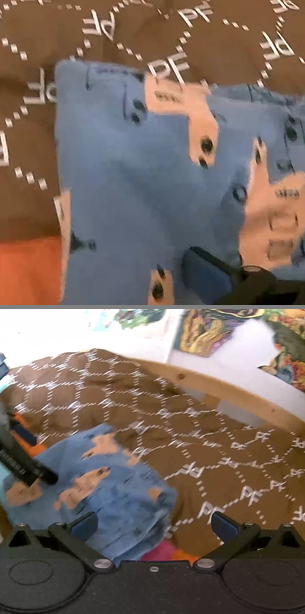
1. Depth-wise, the point at (x=40, y=59) or the point at (x=43, y=279): which comes first?
(A) the point at (x=43, y=279)
(B) the point at (x=40, y=59)
(A)
2. Estimate how far from the lens the point at (x=9, y=18) is.
(A) 23 cm
(B) 3 cm
(C) 5 cm
(D) 11 cm
(A)
3. depth of the pants at (x=149, y=173)
(A) 5 cm
(B) 8 cm
(C) 16 cm
(C)
4. The point at (x=54, y=12) and the point at (x=20, y=135): which is further from the camera?
(A) the point at (x=20, y=135)
(B) the point at (x=54, y=12)
(B)
